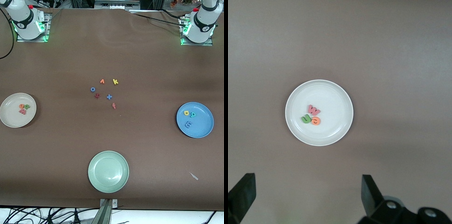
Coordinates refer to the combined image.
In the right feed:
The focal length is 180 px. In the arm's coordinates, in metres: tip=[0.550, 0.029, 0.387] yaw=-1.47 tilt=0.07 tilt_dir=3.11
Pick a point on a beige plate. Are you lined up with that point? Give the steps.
Beige plate: pixel (334, 100)
Spot straight below the gripper: (318, 109)
Offset right in the image: about 0.048 m
Offset up in the image: about 0.026 m
Image right, in the arm's axes = (cos(yaw), sin(yaw)) = (cos(-1.47), sin(-1.47)) = (0.101, -0.995)
Image up, in the arm's axes = (-sin(yaw), cos(yaw)) = (0.995, 0.101)
Move = offset right * image right + offset up * image up = 0.048 * (0.101, -0.995) + 0.026 * (0.995, 0.101) = (0.031, -0.045) m
Goal = tip + move = (0.550, 0.029) + (0.031, -0.045) = (0.581, -0.016) m
Length of the move = sqrt(0.031^2 + (-0.045)^2) = 0.055 m
Lined up (within 0.02 m)? 0.055 >= 0.02, so no
